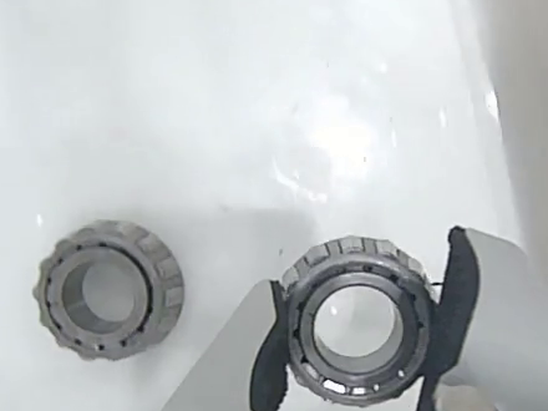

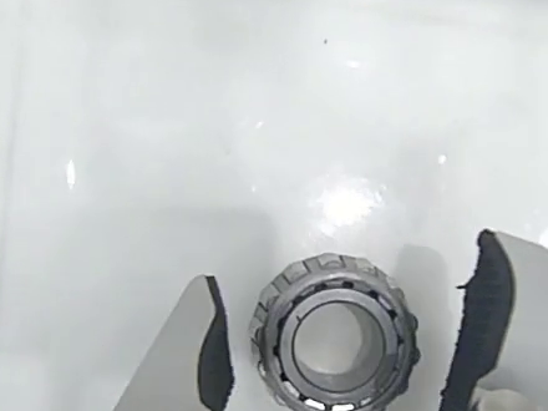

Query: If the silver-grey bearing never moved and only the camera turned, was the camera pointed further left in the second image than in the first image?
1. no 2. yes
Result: 2.
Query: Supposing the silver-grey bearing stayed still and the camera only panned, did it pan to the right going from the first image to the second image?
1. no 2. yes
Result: 1.
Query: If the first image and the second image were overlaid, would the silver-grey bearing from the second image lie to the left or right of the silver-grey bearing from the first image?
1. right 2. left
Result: 1.
